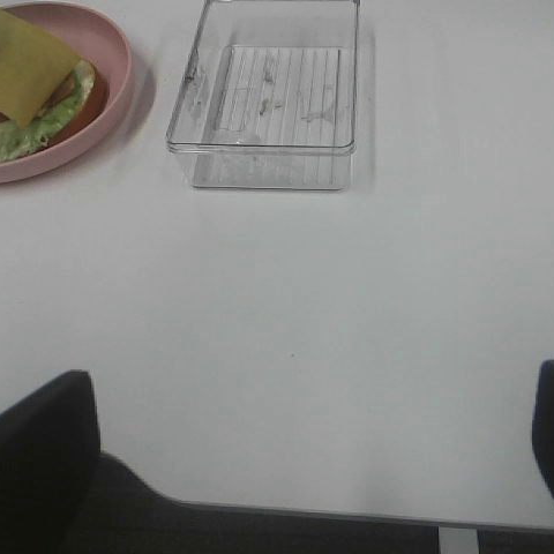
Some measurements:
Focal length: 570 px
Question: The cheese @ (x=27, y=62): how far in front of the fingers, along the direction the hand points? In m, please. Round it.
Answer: Roughly 0.37 meters ahead of the tips.

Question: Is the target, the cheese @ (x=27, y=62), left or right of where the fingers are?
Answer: Confirmed: left.

